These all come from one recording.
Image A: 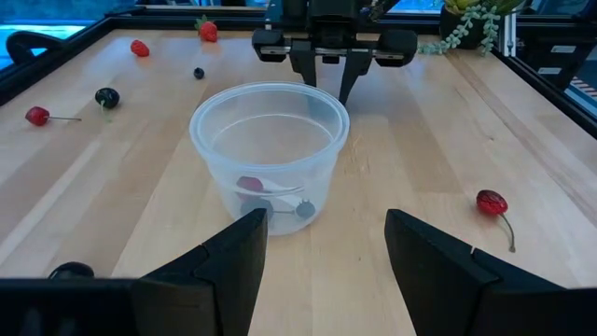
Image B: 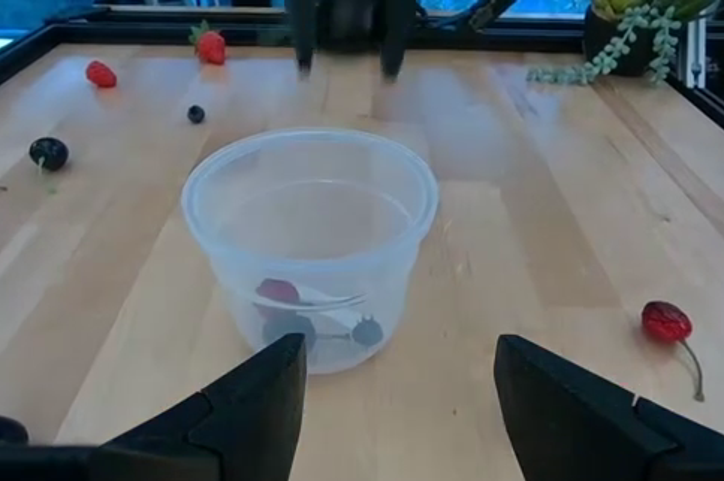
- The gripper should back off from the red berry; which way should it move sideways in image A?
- Left
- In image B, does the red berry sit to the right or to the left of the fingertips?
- Right
